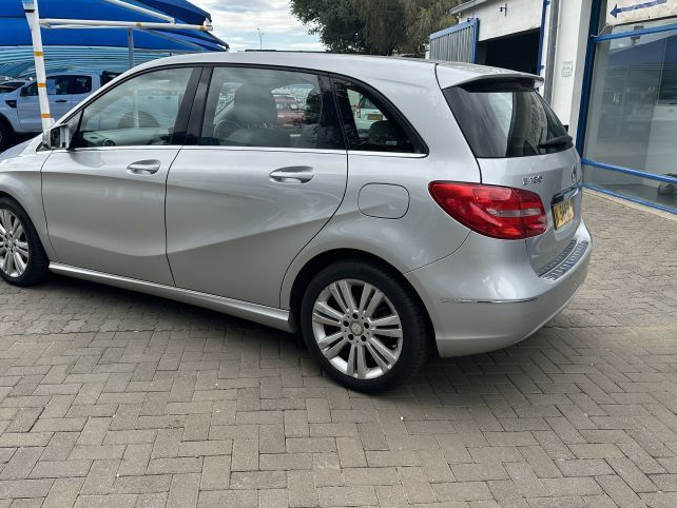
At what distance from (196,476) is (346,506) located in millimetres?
648

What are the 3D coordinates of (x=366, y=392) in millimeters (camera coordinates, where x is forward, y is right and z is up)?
(3383, 147, -738)

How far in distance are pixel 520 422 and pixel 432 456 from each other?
591mm

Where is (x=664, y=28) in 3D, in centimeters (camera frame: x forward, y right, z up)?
(819, 419, 289)

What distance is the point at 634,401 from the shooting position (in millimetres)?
3434

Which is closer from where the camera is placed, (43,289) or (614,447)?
(614,447)

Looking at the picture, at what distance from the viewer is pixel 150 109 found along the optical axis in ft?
13.3

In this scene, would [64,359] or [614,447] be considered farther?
[64,359]

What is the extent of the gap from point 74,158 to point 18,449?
2145 mm

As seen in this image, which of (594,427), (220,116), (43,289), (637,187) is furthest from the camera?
(637,187)

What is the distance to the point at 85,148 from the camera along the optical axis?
4265 mm

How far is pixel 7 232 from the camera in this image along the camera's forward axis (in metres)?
4.80

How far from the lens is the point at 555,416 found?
3260mm

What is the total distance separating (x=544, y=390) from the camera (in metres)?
3.54

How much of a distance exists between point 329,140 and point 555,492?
1.97 metres

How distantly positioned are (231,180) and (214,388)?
1.15 meters

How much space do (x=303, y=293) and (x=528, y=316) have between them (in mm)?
1220

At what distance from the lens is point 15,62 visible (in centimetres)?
1638

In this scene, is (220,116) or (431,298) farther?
(220,116)

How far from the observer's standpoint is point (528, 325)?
308cm

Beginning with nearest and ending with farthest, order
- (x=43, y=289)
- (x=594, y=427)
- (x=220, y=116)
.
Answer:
(x=594, y=427)
(x=220, y=116)
(x=43, y=289)

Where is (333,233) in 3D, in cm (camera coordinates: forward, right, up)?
(322, -3, 11)

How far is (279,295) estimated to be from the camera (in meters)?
3.55
